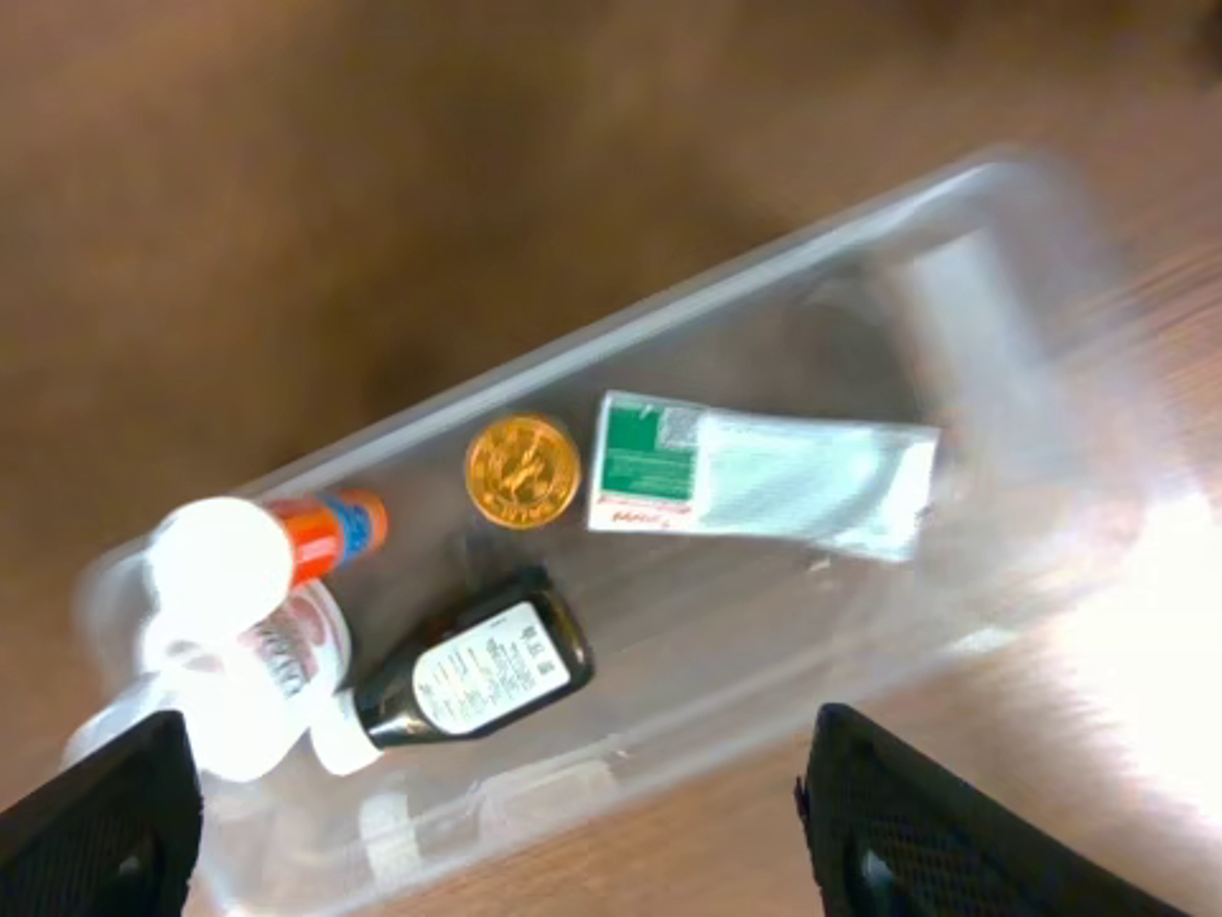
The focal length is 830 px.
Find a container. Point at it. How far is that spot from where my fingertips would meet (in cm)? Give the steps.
Where the fingertips would meet: at (500, 752), depth ≈ 9.5 cm
Container: at (933, 317), depth ≈ 33.0 cm
Ahead = object depth - fingertip depth = 33.0 - 9.5 = 23.5 cm
Right of the fingertips ≈ 17.1 cm
Down from the fingertips ≈ -9.1 cm
Distance = √(ahead² + right² + down²) = √(23.5² + 17.1² + (-9.1)²) = 30.5 cm
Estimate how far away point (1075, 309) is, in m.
0.328
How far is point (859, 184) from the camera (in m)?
0.328
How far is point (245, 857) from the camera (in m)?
0.311
